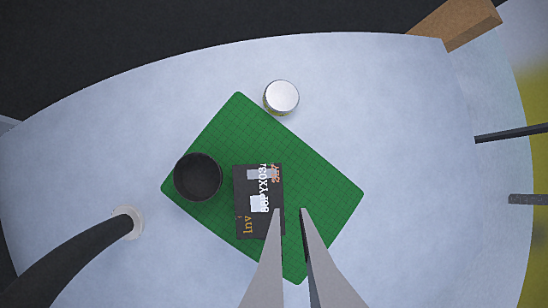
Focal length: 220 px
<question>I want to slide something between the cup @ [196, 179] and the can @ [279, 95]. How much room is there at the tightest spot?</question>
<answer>16.7 cm</answer>
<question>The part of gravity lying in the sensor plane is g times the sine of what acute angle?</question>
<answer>11°</answer>
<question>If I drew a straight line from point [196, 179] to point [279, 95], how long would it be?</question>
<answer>27.0 cm</answer>
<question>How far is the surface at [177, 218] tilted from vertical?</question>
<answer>90°</answer>
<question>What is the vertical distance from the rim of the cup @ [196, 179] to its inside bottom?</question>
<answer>7.2 cm</answer>
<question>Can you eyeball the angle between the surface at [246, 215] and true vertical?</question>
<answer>90°</answer>
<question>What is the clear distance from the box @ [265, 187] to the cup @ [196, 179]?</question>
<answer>2.3 cm</answer>
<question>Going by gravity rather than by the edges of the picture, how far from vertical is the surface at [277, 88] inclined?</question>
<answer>90°</answer>
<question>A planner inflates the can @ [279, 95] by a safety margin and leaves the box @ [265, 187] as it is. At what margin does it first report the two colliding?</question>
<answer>12.5 cm</answer>
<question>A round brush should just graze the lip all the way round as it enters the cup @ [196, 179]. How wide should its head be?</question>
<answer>9.6 cm</answer>
